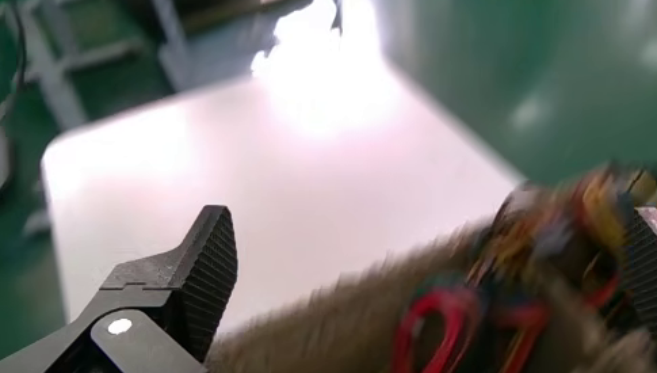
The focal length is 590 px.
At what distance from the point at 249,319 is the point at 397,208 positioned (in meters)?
0.220

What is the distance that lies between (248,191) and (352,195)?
145 millimetres

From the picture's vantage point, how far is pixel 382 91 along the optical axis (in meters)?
0.916

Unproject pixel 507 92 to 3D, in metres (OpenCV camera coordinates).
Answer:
(0.606, -0.316, 1.950)

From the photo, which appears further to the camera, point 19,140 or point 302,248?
point 19,140

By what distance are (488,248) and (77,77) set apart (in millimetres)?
2334

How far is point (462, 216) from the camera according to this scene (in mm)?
697

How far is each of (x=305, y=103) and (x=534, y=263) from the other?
2.088 ft

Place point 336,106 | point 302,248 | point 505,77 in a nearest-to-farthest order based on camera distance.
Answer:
1. point 302,248
2. point 336,106
3. point 505,77

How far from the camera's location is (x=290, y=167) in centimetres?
82.6

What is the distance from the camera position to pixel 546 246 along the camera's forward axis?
319mm

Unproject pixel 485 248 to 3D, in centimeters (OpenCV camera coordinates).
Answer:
(9.4, 3.7, 34.4)

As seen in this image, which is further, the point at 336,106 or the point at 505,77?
the point at 505,77

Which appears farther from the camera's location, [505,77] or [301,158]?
[505,77]

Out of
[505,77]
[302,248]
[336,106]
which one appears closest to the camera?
[302,248]

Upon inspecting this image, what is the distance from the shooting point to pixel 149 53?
2426 mm

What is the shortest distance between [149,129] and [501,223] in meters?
0.736

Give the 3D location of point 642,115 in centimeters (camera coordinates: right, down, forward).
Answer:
(99.0, -22.2, 176.6)

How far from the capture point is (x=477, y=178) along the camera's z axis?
0.741 metres

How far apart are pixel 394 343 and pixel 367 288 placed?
55mm

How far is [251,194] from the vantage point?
2.624 ft

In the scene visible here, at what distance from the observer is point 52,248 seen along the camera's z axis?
168.7cm

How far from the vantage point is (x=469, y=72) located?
2.067 metres
